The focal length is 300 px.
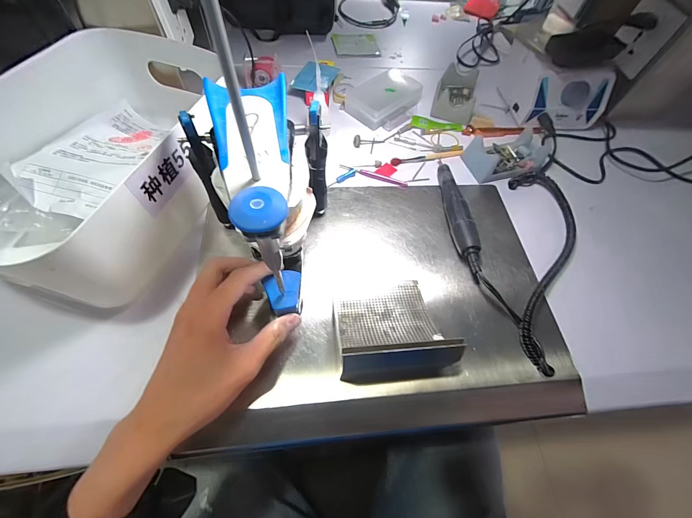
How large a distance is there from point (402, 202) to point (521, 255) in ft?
0.549

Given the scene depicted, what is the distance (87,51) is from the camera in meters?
0.359

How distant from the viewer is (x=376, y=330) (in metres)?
0.294

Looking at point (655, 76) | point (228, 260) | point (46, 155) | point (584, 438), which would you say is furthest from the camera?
point (584, 438)

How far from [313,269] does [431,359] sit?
6.26 inches

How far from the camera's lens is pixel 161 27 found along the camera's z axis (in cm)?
37.2

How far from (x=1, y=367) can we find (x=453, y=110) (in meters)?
0.668

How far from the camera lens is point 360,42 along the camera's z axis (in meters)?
0.626

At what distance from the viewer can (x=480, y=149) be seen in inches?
17.25

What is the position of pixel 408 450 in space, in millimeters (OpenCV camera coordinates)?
(106, 328, 516)

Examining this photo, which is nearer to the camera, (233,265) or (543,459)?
(233,265)

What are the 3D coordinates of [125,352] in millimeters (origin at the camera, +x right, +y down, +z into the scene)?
(-235, 100, 323)

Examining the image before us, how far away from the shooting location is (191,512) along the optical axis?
16.30 inches

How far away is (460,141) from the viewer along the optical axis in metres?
0.489

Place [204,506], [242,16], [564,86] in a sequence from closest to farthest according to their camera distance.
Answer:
[204,506], [564,86], [242,16]

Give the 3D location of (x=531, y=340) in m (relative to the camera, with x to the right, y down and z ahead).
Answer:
(0.191, 0.084, 0.311)

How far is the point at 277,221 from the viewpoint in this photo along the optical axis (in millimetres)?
178

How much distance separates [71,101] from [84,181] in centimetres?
13.0

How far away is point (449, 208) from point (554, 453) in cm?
109.5

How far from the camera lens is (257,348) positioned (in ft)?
0.842

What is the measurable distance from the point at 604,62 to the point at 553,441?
1.111 meters

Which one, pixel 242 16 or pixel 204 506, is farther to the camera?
pixel 242 16
